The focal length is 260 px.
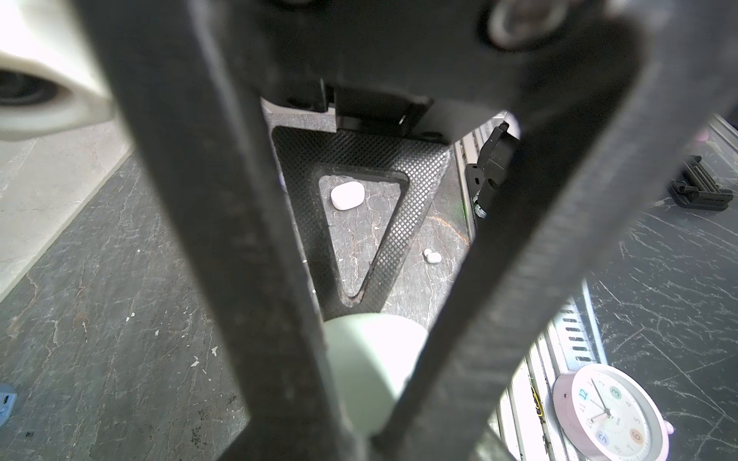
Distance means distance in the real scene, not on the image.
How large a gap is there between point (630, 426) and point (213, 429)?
44.2 centimetres

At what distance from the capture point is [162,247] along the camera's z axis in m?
0.430

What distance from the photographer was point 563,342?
330 mm

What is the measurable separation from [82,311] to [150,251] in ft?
0.349

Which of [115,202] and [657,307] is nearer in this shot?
[657,307]

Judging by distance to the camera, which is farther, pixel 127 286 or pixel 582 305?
pixel 127 286

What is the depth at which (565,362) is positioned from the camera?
31.7cm

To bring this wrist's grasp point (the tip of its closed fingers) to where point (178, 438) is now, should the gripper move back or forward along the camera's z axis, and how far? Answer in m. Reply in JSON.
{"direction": "forward", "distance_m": 0.194}

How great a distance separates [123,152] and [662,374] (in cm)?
98.9

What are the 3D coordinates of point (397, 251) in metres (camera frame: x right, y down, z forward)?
(0.011, 0.012, 0.101)

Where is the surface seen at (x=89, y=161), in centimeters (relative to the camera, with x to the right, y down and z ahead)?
(-56.8, -10.6, 52.2)

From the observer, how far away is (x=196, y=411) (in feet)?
0.988

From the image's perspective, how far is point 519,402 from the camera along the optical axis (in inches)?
11.67

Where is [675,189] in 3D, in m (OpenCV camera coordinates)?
(0.540, -0.046, 0.454)

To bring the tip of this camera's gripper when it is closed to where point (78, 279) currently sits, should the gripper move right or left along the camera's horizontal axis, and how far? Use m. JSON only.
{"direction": "left", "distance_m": 0.452}

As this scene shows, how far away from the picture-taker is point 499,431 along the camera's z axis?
284 millimetres

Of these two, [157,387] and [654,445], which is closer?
[654,445]

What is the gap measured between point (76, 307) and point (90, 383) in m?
0.121

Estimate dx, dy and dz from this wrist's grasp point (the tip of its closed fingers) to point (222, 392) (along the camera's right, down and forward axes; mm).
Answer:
(-176, 146, 217)

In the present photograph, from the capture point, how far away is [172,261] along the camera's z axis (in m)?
0.414

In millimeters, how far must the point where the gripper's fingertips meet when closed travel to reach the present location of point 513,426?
299

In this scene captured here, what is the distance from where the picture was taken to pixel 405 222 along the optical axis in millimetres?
102

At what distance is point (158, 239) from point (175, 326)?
162 mm

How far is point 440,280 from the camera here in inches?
15.04

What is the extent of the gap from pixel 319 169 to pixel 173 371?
1.239ft

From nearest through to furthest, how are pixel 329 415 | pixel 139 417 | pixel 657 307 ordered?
pixel 329 415 → pixel 139 417 → pixel 657 307

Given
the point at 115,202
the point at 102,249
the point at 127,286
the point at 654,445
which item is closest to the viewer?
the point at 654,445
